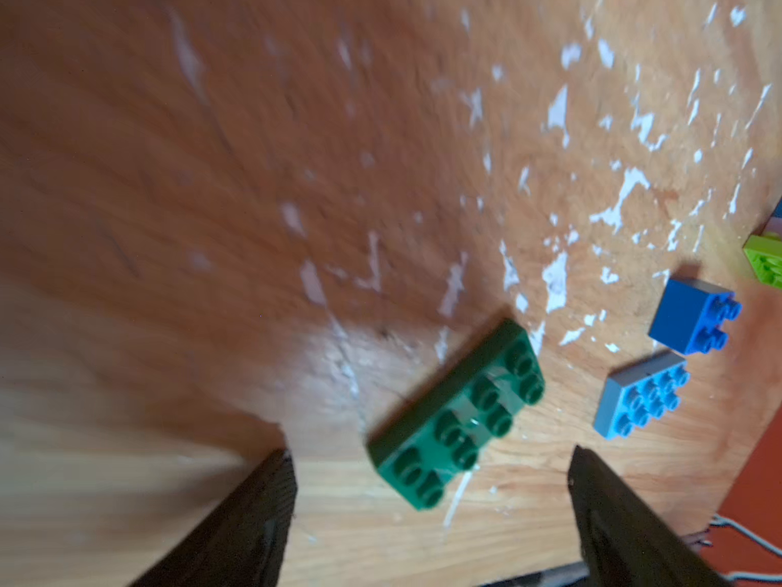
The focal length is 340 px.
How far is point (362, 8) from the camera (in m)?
0.071
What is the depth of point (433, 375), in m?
0.117
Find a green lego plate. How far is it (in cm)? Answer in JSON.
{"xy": [428, 447], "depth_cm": 11.0}
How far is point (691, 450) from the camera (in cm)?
31.8
